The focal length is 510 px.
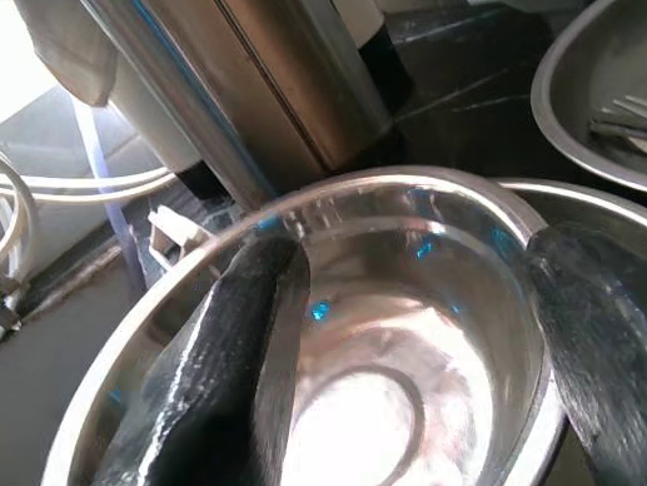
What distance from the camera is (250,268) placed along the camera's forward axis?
7.8cm

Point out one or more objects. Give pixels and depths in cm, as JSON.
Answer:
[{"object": "top bowl", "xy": [366, 426], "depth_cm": 15.2}]

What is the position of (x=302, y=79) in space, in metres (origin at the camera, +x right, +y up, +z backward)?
(-0.011, 0.085, -0.256)

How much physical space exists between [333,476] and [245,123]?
0.18 meters

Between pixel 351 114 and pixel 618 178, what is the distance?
156mm

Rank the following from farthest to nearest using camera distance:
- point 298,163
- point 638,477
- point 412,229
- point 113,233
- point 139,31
point 113,233, point 298,163, point 139,31, point 412,229, point 638,477

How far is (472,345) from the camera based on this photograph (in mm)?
146

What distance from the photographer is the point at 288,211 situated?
0.587 ft

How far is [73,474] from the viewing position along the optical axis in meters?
0.14

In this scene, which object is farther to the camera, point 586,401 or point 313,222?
point 313,222

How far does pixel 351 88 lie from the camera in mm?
270

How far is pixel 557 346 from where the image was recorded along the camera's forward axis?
8.2cm

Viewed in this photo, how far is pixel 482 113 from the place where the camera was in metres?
0.28

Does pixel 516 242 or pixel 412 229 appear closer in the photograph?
pixel 516 242

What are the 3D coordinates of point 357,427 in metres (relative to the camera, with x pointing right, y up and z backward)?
(0.011, -0.058, -0.153)

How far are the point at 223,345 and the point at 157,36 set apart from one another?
0.22 metres

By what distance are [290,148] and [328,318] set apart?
0.13 meters

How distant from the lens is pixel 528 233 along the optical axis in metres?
0.12
